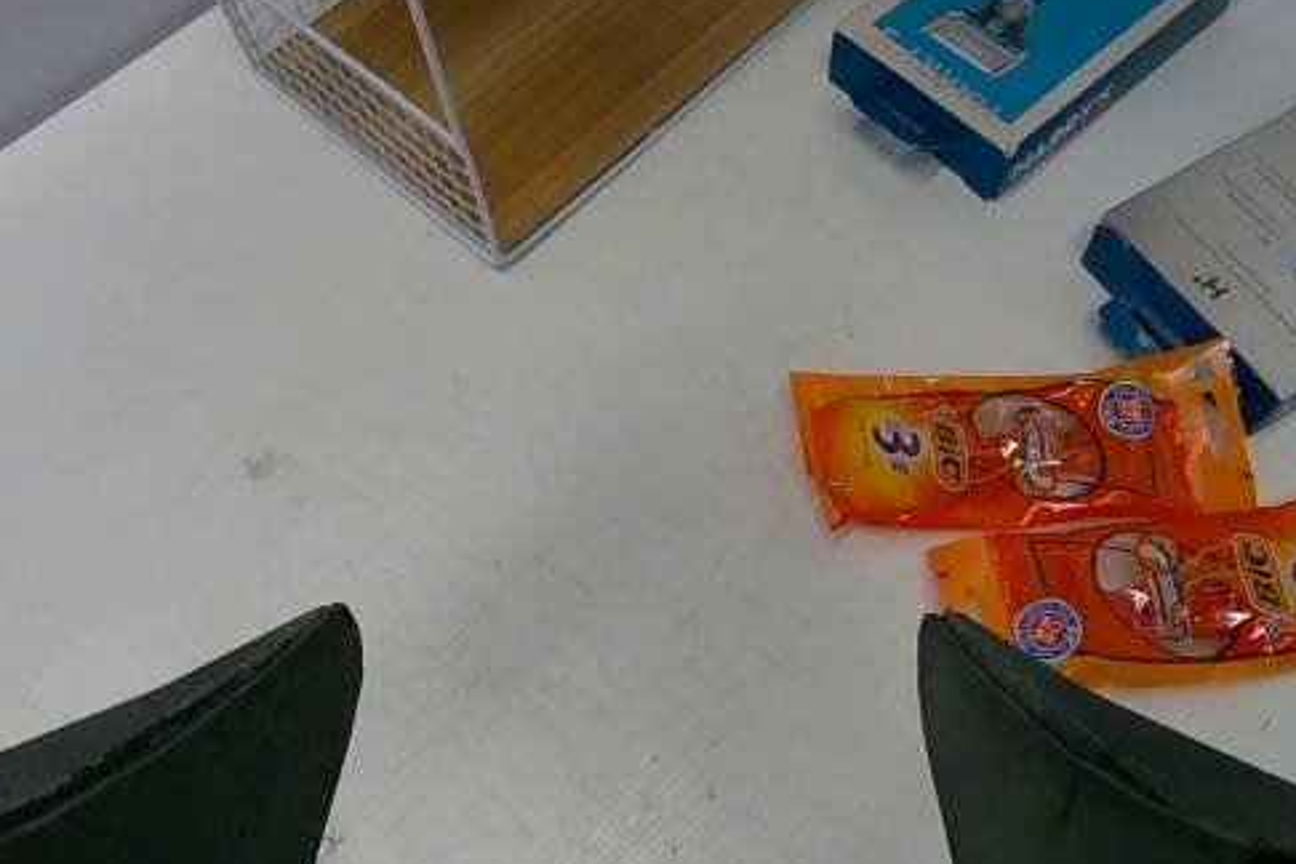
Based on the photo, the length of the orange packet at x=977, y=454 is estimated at 18.0 centimetres.
